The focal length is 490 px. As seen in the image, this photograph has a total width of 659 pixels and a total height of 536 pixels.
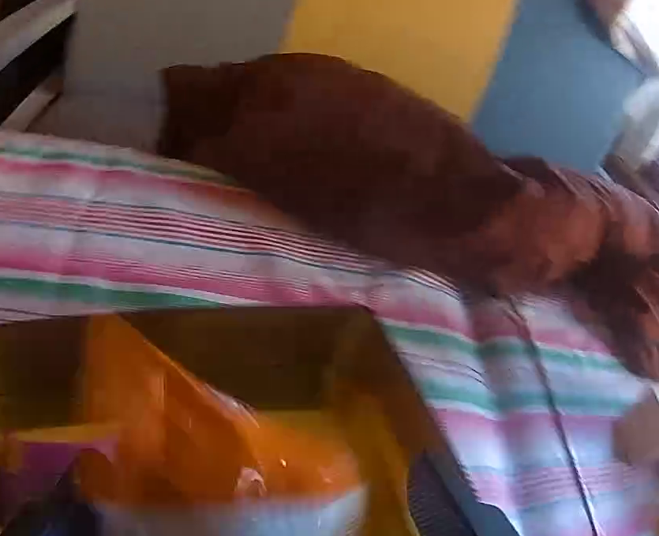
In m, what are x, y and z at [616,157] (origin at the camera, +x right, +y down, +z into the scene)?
(0.808, -0.317, 1.170)

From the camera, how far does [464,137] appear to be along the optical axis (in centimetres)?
36.7

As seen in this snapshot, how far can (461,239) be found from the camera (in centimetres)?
34.4

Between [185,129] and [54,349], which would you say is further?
[185,129]

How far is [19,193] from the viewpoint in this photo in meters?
0.289

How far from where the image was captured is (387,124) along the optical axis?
1.204 feet

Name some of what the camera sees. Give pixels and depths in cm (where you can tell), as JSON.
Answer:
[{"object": "amber bin", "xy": [13, 374], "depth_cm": 18.2}, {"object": "orange-and-white snack packet", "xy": [223, 530]}, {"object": "brown jacket", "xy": [389, 166], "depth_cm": 34.9}]

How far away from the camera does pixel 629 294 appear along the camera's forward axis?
464 millimetres

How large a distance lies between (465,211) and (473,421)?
5.73 inches

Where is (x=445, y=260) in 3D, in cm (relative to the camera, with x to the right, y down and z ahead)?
(8.7, -0.6, 36.0)

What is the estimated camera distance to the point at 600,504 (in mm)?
291

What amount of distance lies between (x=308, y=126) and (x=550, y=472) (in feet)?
1.018

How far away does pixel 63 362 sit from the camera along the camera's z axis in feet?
0.640

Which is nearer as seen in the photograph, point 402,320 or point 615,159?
point 402,320

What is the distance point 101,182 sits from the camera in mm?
326

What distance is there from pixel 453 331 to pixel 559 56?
822 millimetres

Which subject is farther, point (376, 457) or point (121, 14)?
point (121, 14)

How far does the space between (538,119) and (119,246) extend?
92.3 centimetres
